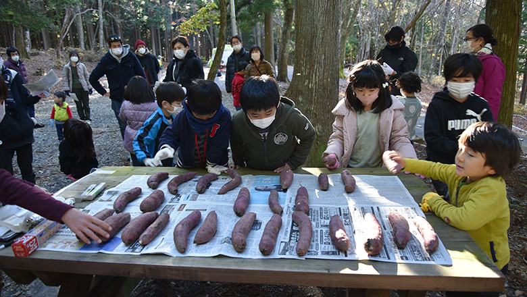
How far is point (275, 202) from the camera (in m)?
2.131
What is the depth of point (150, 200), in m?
2.193
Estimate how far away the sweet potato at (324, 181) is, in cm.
242.6
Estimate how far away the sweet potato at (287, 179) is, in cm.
250.2
